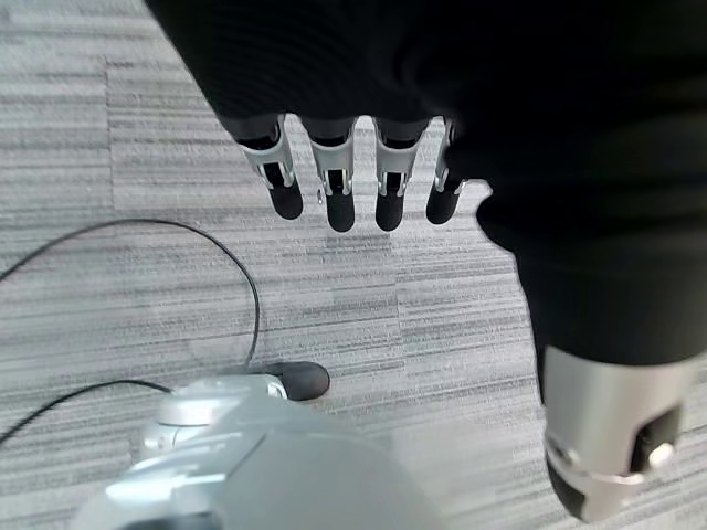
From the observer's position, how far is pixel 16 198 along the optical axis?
0.505 metres

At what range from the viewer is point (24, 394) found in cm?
48.0

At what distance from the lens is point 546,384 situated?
9.0 centimetres

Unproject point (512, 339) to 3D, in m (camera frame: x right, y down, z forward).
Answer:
(0.269, 0.098, 0.619)

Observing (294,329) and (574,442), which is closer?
(574,442)

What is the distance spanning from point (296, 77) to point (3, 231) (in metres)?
0.663

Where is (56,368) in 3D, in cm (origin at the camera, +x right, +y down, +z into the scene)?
(-43.3, 11.9, 49.3)

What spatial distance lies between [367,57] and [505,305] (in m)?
0.620

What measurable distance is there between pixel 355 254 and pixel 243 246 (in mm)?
180

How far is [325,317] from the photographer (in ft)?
1.873

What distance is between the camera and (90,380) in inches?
19.64

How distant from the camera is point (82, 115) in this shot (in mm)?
529

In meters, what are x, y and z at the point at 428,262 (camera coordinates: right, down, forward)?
(0.116, -0.039, 0.600)

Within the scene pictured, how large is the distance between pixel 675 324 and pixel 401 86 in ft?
0.226

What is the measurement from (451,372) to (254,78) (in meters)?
0.584

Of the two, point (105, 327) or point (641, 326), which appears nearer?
point (641, 326)

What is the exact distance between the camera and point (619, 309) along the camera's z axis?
0.068m

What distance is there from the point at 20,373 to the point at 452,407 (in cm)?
64.7

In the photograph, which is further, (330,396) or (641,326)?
(330,396)

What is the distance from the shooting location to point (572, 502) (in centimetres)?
9.8

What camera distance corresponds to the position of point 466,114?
0.064m
